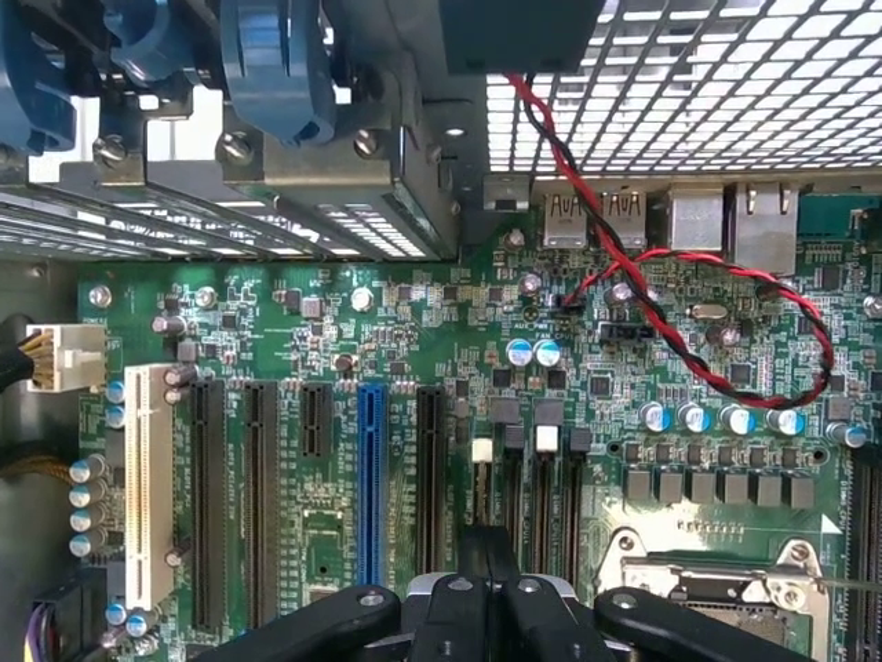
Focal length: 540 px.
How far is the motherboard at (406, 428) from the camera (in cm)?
19.3
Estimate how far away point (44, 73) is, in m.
0.077
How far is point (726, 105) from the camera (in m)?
0.101
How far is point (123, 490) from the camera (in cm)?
20.5
